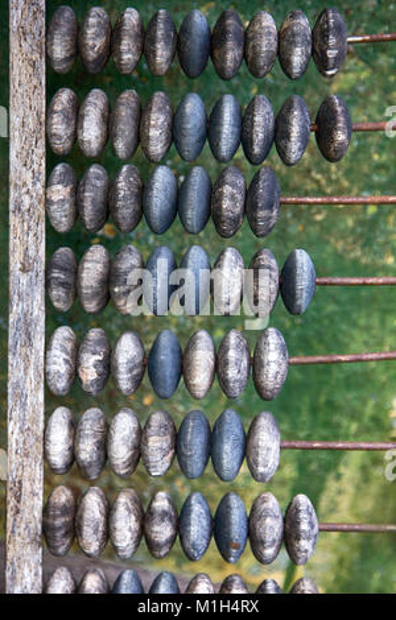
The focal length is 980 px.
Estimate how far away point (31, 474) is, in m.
0.483
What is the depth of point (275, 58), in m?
0.478
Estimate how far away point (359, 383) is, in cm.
56.3
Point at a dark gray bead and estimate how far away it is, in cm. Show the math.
Position in the image: (227, 445)
Edge pixels: (227, 482), (229, 409)
Size in pixels = sqrt((229 - 227)^2 + (482 - 409)^2) = 73 px
Actual size ≈ 3.5 cm
Distance from the camera = focal length * actual size / size in pixels = 980 * 3.5 / 73 = 47.0 cm
